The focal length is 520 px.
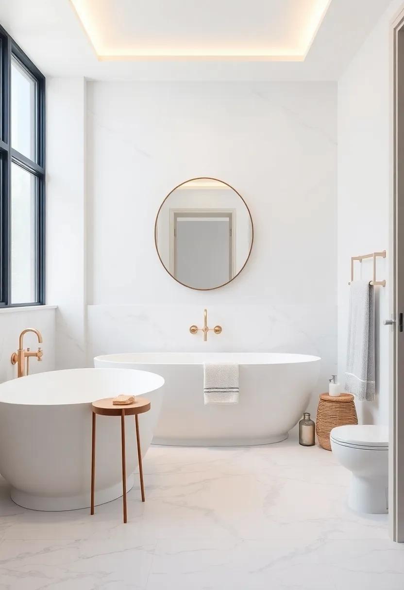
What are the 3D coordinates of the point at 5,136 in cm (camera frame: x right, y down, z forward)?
(-131, -105, 345)

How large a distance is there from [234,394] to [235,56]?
2.57 m

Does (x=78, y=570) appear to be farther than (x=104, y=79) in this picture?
No

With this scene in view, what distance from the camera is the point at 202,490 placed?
9.28 ft

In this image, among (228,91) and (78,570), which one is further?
(228,91)

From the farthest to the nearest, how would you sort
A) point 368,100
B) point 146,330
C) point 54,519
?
point 146,330 > point 368,100 > point 54,519

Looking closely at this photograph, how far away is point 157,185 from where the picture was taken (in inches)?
168

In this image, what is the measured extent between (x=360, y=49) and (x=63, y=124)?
233 cm

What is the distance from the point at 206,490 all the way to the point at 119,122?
297 cm

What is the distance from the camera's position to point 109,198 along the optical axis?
428 centimetres

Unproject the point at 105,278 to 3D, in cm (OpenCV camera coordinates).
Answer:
(-80, -13, 429)

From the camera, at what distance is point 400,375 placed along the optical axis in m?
2.20

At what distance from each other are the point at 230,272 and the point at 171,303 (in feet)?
1.79

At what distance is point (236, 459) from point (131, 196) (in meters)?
2.24

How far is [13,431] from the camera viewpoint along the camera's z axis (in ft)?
7.88

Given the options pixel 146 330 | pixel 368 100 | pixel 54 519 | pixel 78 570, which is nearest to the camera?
pixel 78 570

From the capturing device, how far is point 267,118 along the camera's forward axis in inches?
168

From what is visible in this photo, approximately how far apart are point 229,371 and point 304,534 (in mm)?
1291

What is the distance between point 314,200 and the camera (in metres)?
4.25

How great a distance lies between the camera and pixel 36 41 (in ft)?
11.8

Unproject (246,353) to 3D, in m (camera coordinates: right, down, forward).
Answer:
(0.36, 0.47, 4.12)

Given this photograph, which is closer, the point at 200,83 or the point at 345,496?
the point at 345,496

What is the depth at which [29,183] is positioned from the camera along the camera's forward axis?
4027 mm
